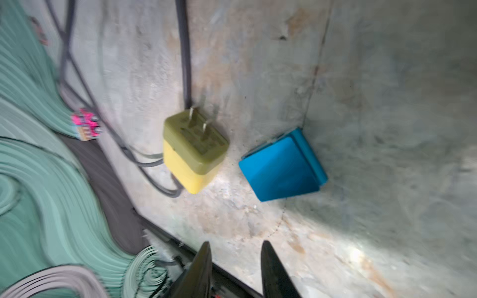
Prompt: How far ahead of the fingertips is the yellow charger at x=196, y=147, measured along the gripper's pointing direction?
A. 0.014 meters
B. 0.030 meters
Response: B

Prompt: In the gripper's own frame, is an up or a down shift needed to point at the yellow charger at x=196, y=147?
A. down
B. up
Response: B

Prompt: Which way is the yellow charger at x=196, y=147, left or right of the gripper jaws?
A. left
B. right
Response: A

